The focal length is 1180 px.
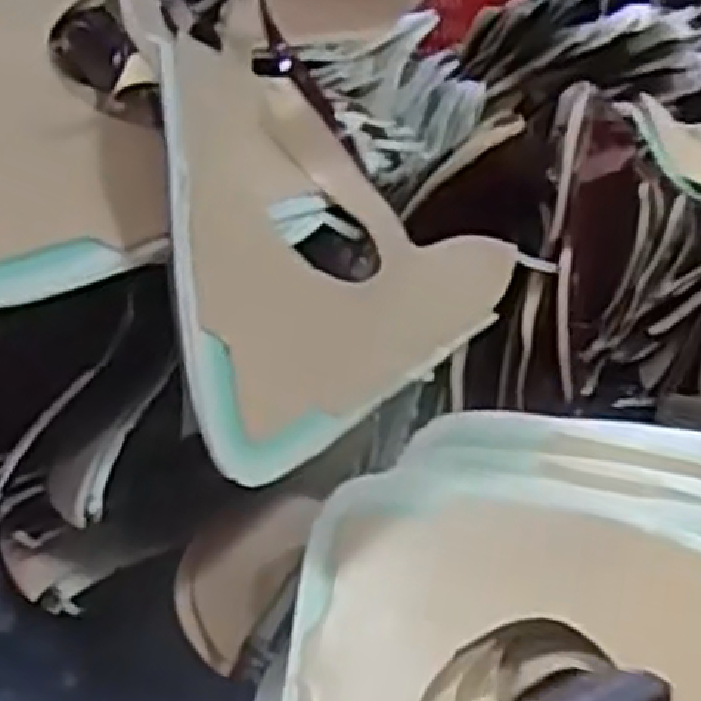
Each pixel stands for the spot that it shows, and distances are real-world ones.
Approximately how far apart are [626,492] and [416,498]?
0.262ft

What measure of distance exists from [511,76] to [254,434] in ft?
1.335

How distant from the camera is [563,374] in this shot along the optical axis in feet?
1.924

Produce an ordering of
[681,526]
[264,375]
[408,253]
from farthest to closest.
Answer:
[408,253], [264,375], [681,526]

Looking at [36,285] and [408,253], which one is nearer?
[36,285]

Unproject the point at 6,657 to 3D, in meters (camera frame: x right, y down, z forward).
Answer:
(-0.143, 0.127, 0.491)

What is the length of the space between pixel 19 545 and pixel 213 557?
0.082 metres

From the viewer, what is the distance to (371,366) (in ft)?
1.600

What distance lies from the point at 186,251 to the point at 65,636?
17.8 cm

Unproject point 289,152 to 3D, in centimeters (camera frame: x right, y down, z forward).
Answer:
(-2.5, -8.2, 49.0)

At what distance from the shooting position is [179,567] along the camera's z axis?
1.673 feet

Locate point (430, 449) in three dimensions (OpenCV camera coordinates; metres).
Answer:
(0.033, 0.040, 0.482)

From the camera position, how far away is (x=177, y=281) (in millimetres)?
433

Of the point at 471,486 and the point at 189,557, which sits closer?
the point at 471,486

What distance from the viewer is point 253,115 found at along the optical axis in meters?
0.491

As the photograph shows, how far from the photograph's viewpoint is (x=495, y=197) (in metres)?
0.755

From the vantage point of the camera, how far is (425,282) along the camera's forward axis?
50.8 cm

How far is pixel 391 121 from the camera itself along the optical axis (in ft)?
1.847

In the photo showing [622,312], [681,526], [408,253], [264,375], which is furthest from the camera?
[622,312]

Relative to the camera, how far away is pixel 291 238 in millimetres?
475

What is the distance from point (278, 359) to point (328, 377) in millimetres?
25

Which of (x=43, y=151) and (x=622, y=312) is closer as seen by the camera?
(x=43, y=151)

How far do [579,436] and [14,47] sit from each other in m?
0.271
